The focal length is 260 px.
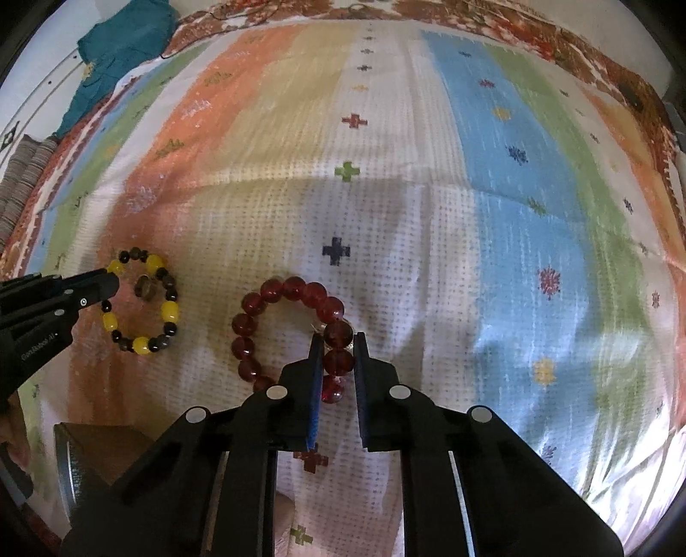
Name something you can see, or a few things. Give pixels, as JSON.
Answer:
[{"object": "red bead bracelet", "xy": [292, 339]}]

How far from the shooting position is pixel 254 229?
0.520 ft

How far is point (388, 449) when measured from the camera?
66 mm

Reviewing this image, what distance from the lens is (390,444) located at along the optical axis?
0.216ft

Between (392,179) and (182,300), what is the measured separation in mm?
159

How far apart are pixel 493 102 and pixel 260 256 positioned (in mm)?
273

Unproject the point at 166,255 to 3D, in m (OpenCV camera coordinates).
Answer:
(-0.129, -0.018, 0.161)

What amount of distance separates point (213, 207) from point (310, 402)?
0.15 m

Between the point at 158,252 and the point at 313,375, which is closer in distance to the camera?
the point at 313,375

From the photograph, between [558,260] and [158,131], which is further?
[158,131]

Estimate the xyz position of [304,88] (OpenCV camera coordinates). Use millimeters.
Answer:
(-39, -192, 210)

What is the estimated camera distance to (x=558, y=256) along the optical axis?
0.458 ft

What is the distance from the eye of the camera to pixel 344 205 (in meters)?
0.16

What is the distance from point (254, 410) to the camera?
6.9cm

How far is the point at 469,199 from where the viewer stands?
15.4 cm

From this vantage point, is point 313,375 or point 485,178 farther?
point 485,178

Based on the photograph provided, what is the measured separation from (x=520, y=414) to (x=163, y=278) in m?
0.24

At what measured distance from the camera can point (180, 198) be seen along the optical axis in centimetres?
17.6
